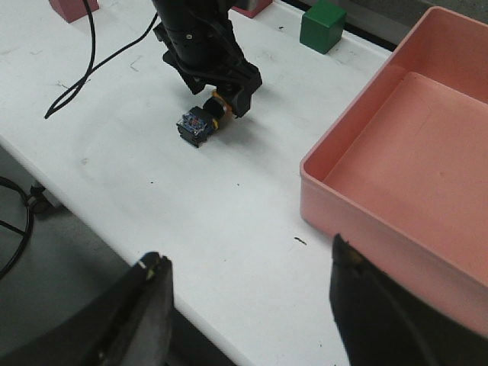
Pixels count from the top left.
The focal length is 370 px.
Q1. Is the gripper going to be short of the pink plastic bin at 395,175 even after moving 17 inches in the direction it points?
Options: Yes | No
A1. No

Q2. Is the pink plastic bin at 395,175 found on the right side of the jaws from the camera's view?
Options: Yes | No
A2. Yes

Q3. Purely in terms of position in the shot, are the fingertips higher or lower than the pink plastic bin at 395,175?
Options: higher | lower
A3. lower

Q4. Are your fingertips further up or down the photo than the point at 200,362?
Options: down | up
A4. up

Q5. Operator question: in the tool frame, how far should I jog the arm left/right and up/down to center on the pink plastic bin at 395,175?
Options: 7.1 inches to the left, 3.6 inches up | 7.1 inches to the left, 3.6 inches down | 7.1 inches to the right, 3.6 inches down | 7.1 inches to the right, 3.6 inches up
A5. 7.1 inches to the right, 3.6 inches down

